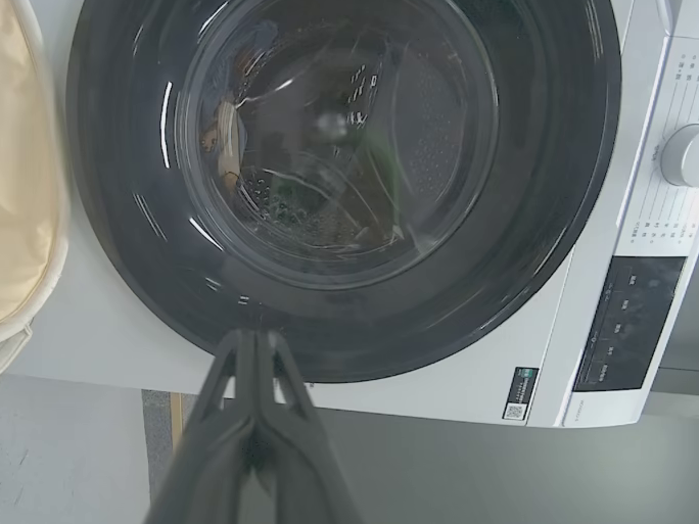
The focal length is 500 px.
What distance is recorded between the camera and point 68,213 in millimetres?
482

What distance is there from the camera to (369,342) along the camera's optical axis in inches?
20.16

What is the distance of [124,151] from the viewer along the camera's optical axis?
454mm

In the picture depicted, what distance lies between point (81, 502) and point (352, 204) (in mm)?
915

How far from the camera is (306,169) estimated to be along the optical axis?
0.532 m

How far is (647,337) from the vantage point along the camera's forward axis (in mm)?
561

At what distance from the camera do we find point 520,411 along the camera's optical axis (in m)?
0.574

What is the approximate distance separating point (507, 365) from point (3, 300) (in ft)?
1.652

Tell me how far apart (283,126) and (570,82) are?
26.3cm

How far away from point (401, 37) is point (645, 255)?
315 millimetres

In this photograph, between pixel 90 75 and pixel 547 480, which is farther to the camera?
pixel 547 480

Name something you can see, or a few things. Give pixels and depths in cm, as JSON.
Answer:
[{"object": "white washing machine", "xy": [638, 230], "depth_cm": 51.7}]

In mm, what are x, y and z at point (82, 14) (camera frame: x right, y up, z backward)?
(-233, 219, -416)

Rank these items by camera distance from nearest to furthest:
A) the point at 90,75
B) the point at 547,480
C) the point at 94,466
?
the point at 90,75 < the point at 94,466 < the point at 547,480

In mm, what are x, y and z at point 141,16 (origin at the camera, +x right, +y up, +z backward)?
(-181, 216, -424)

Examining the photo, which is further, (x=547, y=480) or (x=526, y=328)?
(x=547, y=480)

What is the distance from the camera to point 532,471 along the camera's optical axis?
1652 mm

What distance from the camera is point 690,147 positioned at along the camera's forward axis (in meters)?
0.486
